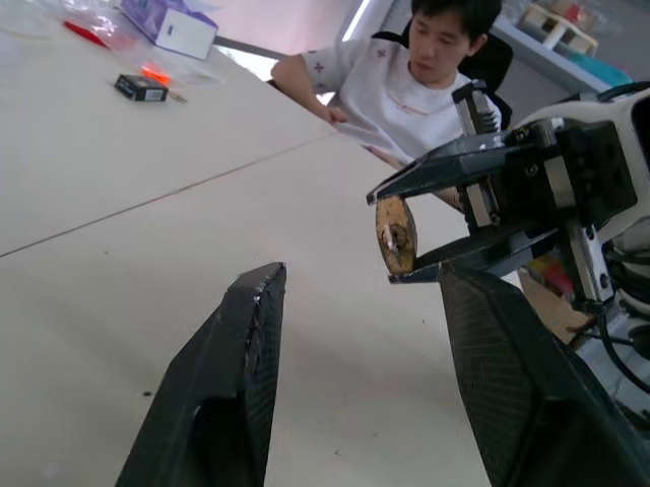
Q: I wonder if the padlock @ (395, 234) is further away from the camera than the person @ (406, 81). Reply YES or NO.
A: NO.
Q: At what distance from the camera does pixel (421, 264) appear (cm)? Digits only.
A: 13.5
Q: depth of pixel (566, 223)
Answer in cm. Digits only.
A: 14.7
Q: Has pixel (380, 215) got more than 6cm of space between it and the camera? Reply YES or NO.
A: YES.
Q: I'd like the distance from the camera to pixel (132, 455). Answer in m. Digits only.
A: 0.056
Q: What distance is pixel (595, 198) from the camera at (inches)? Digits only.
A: 5.7
